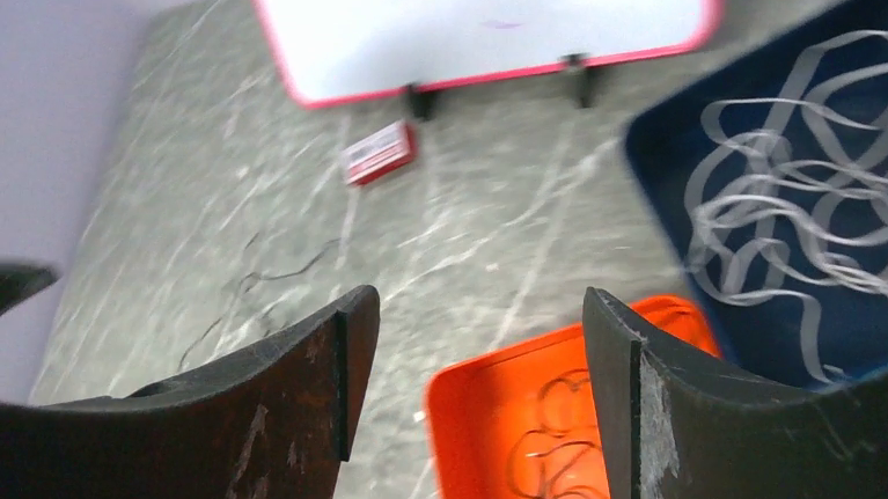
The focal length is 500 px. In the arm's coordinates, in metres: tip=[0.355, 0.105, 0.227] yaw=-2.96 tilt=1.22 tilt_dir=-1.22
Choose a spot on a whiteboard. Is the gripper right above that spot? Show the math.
Whiteboard: pixel (376, 23)
Spot straight below the gripper: (633, 351)
Gap right in the image ≈ -0.184 m
Gap up in the image ≈ 0.281 m
Image right, in the arm's axes = (cos(yaw), sin(yaw)) = (cos(-2.96), sin(-2.96)) = (-0.984, -0.181)
Image up, in the arm's axes = (-sin(yaw), cos(yaw)) = (0.181, -0.984)
Move = gap right * image right + gap up * image up = -0.184 * (-0.984, -0.181) + 0.281 * (0.181, -0.984) = (0.232, -0.243) m
New position = tip + move = (0.355, 0.105) + (0.232, -0.243) = (0.587, -0.138) m
Length of the move = sqrt(0.232^2 + (-0.243)^2) = 0.336 m
Lined up (within 0.02 m)? 0.336 >= 0.02, so no
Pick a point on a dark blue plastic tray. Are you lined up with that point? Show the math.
Dark blue plastic tray: pixel (871, 336)
Spot straight below the gripper: (633, 351)
Gap right in the image ≈ 0.132 m
Gap up in the image ≈ 0.003 m
Image right, in the arm's axes = (cos(yaw), sin(yaw)) = (cos(-2.96), sin(-2.96)) = (-0.984, -0.181)
Image up, in the arm's axes = (-sin(yaw), cos(yaw)) = (0.181, -0.984)
Move = gap right * image right + gap up * image up = 0.132 * (-0.984, -0.181) + 0.003 * (0.181, -0.984) = (-0.129, -0.027) m
New position = tip + move = (0.355, 0.105) + (-0.129, -0.027) = (0.226, 0.078) m
Length of the move = sqrt((-0.129)^2 + (-0.027)^2) = 0.132 m
Lined up (within 0.02 m)? 0.132 >= 0.02, so no
